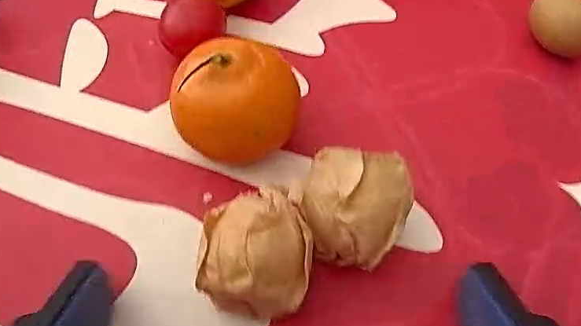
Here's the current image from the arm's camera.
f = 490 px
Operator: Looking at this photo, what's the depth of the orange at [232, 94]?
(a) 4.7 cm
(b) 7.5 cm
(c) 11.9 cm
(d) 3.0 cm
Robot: (c)
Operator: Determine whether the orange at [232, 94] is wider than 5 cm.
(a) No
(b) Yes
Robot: (a)
